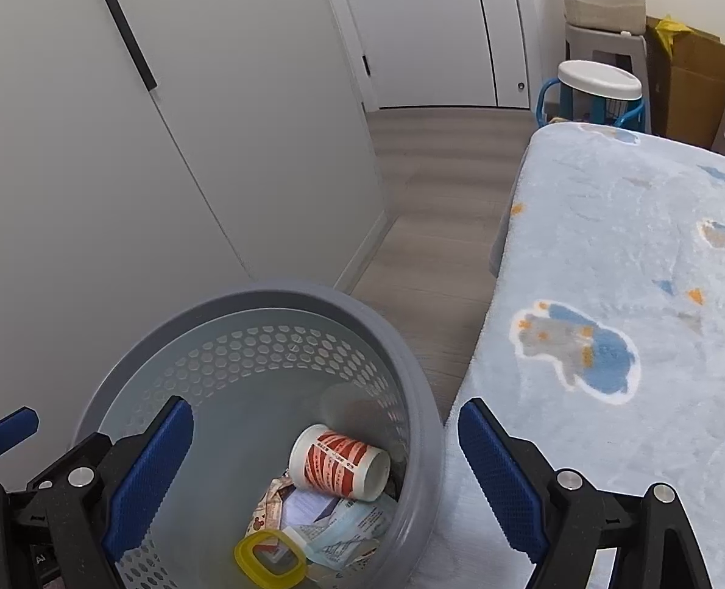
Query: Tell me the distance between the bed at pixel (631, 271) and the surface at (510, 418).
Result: around 15 cm
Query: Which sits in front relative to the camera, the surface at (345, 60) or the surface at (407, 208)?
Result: the surface at (345, 60)
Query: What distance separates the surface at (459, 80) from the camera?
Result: around 152 cm
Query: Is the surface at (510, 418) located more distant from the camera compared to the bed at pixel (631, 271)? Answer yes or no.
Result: no
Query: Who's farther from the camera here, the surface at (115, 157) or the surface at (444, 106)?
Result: the surface at (444, 106)
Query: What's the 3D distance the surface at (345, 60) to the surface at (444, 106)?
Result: around 109 cm
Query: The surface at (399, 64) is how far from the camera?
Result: around 157 cm
